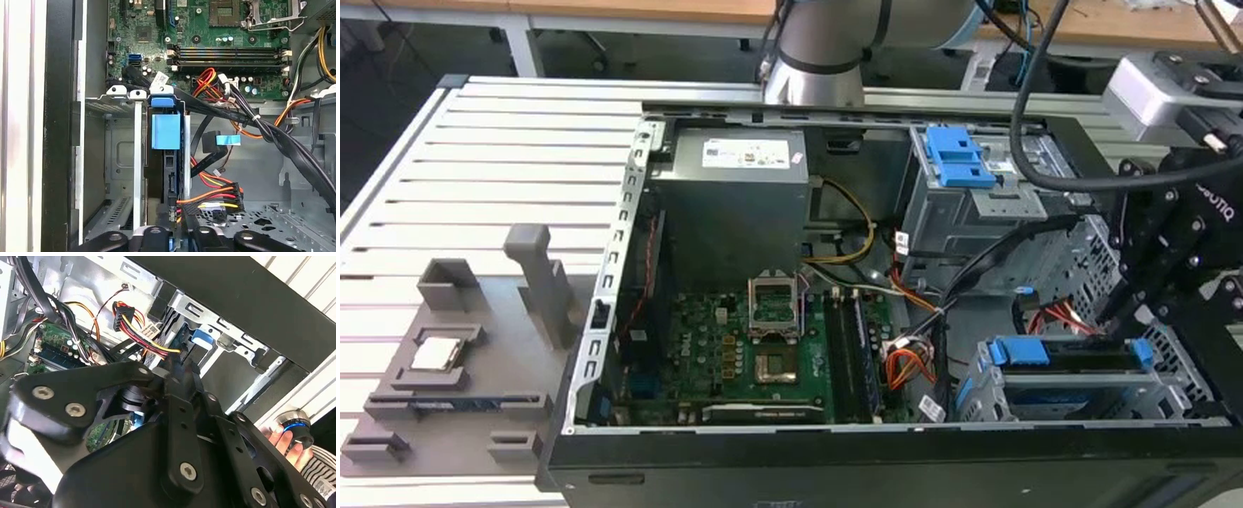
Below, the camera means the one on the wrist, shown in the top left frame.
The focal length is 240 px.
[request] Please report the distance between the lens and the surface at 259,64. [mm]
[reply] The depth is 317 mm.
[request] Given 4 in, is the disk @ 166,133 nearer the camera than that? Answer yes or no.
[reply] No.
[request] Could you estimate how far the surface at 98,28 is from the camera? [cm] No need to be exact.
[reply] Maybe 27 cm.
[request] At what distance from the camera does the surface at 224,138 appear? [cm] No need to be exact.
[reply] 16 cm or so.
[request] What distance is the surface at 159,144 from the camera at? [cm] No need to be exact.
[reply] The surface at 159,144 sits about 18 cm away.
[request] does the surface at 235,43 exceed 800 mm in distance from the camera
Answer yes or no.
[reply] No.
